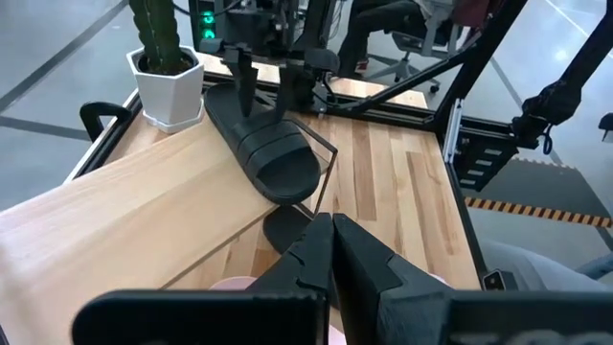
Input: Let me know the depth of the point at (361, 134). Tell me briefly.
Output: Roughly 78.6 centimeters.
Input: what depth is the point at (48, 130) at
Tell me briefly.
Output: Somewhere near 174.6 centimeters.
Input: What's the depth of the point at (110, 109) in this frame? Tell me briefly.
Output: Close to 64.4 centimeters.
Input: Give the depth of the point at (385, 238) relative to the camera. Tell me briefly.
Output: Roughly 59.4 centimeters from the viewpoint.
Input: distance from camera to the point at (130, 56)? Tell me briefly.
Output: 60.8 centimeters from the camera.
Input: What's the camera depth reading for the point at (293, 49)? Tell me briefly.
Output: It's 40.5 centimeters away.
